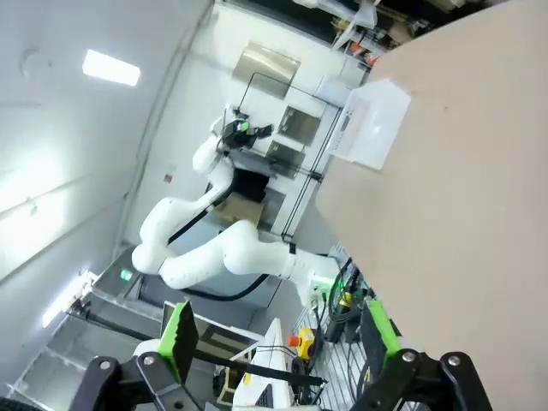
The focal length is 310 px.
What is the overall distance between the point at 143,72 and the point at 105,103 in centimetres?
71.1

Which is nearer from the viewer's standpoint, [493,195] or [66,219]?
[493,195]

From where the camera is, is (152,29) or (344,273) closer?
(344,273)

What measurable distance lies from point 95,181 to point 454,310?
3.38m

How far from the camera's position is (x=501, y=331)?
0.25 meters

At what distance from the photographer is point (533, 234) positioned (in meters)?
0.25

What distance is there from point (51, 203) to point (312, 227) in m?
2.91

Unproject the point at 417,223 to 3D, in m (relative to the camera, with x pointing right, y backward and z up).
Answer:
(0.237, -0.479, -0.010)

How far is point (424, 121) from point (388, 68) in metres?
0.39

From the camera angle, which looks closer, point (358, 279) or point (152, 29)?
point (358, 279)

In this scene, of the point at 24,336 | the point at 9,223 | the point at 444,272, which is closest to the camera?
the point at 444,272

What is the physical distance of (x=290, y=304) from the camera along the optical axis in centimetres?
364.0

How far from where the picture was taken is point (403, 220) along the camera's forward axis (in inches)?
20.69

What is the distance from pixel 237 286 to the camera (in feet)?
14.09

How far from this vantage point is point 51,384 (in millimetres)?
2104

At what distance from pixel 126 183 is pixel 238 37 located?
8.174ft

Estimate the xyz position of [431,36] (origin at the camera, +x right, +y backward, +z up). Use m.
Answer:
(0.387, -0.605, 0.442)

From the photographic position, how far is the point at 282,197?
432.7 cm

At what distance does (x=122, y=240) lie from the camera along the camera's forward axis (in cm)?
442.6

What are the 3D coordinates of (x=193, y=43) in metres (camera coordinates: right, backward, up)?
(-1.121, -3.756, 2.401)

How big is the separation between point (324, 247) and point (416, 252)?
275.9cm

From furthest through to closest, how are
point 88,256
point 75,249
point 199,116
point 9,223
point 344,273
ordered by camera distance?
point 199,116, point 88,256, point 75,249, point 9,223, point 344,273

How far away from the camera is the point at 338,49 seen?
326.1cm
